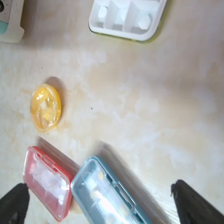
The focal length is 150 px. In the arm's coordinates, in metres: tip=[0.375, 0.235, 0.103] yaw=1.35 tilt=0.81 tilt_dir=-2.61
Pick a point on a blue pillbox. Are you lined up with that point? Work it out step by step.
Blue pillbox: pixel (114, 204)
Where the gripper would land if it went straight down: (151, 162)
Error right in the picture ≈ -0.038 m
Error up in the picture ≈ -0.045 m
Picture right, in the arm's axes = (cos(yaw), sin(yaw)) = (cos(1.35), sin(1.35)) = (0.219, 0.976)
Picture up, in the arm's axes = (-sin(yaw), cos(yaw)) = (-0.976, 0.219)
Move = error right * picture right + error up * picture up = -0.038 * (0.219, 0.976) + (-0.045) * (-0.976, 0.219) = (0.036, -0.047) m
Target = tip + move = (0.375, 0.235) + (0.036, -0.047) = (0.411, 0.188) m
Length of the move = sqrt(0.036^2 + (-0.047)^2) = 0.059 m
Lined up (within 0.02 m)? 0.059 >= 0.02, so no
